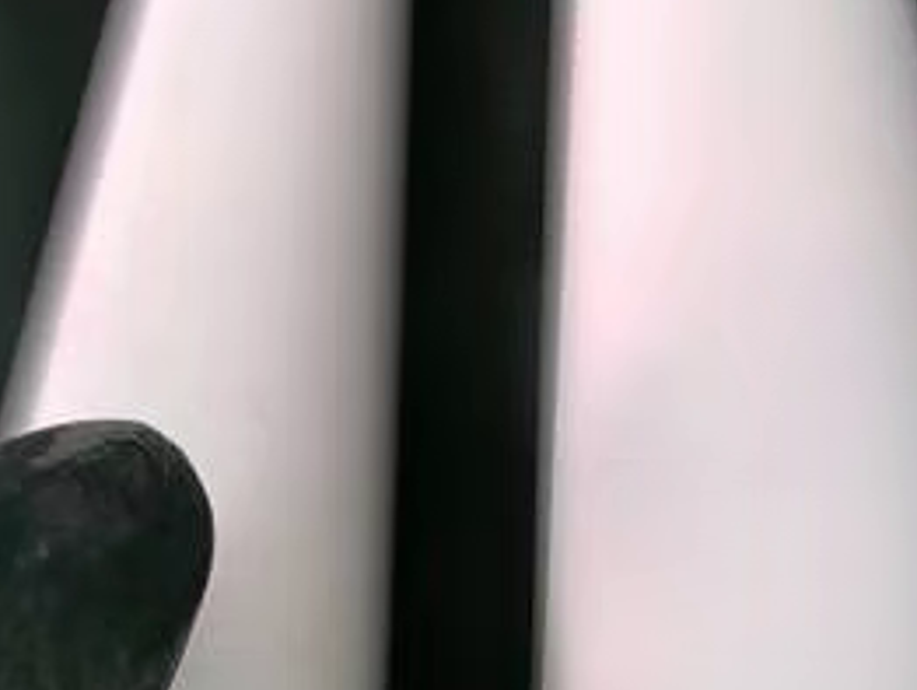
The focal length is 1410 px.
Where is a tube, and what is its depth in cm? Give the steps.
Position in the image: (222, 267)
Edges: (24, 346), (392, 347)
Size in the image = √((392 - 24)² + (347 - 346)²) = 368 px
Real size ≈ 3.8 cm
Distance = focal length · real size / size in the image = 1410 · 3.8 / 368 = 14.6 cm
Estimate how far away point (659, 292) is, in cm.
11.6
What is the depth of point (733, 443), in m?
0.103
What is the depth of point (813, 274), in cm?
11.3
